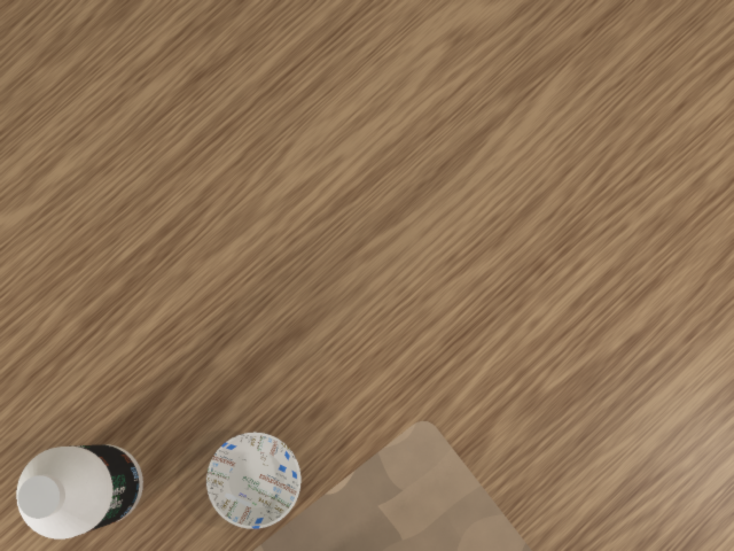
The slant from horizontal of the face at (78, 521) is 59°.
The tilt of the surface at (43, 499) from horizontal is 0°.
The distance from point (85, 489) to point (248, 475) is 171 mm.
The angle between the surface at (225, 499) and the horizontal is 52°.
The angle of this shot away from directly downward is 9°.
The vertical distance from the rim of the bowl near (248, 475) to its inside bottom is 19 mm.
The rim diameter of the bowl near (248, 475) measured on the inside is 76 mm.
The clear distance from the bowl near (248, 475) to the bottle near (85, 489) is 60 mm.
